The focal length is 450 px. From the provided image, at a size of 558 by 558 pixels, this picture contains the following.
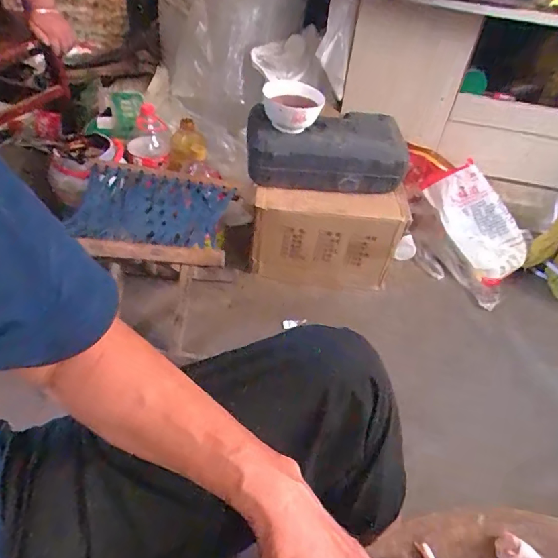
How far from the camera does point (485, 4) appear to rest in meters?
0.89

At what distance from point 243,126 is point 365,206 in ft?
1.44

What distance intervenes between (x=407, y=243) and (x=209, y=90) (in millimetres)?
657

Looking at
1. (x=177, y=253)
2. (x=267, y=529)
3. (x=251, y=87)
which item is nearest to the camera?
(x=267, y=529)

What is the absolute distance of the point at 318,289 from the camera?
3.466 ft

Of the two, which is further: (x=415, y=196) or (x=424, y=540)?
(x=415, y=196)

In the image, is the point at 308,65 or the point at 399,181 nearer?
the point at 399,181

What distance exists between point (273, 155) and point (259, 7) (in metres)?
0.39

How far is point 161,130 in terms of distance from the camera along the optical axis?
1.06m

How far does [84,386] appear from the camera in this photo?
1.145ft

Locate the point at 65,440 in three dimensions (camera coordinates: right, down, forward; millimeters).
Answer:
(-174, 132, 363)

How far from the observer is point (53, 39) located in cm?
100.9

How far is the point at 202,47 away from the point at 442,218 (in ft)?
2.46

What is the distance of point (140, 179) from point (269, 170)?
0.32m

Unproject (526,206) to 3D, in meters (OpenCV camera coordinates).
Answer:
(0.727, -0.212, 1.309)

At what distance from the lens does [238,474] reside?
32.2cm

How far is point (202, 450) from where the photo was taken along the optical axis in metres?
0.33

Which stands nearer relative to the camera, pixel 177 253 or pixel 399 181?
pixel 177 253

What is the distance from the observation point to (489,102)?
1.12 m

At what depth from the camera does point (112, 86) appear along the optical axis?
120.5cm

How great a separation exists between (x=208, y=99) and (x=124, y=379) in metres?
1.00

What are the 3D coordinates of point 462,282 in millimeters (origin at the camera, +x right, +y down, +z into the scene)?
(468, 8, 1137)

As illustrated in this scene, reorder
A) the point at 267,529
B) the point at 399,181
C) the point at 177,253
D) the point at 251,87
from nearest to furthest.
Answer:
the point at 267,529, the point at 177,253, the point at 399,181, the point at 251,87
